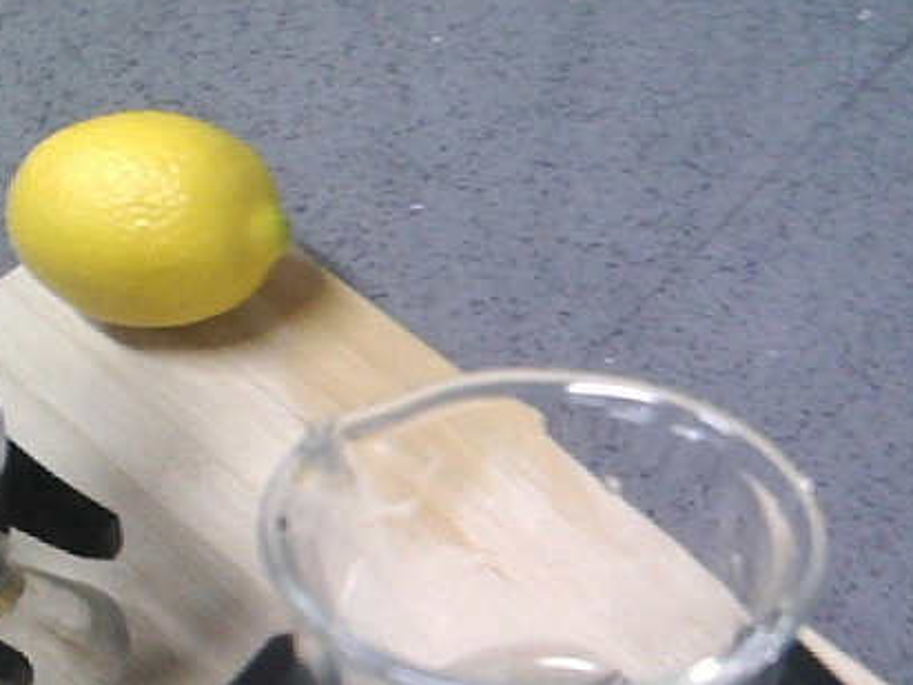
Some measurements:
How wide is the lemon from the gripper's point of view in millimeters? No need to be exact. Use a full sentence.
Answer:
From the image, the width of the lemon is estimated at 80mm.
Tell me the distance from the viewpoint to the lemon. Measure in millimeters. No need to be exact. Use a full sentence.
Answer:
The lemon sits 310mm from the camera.
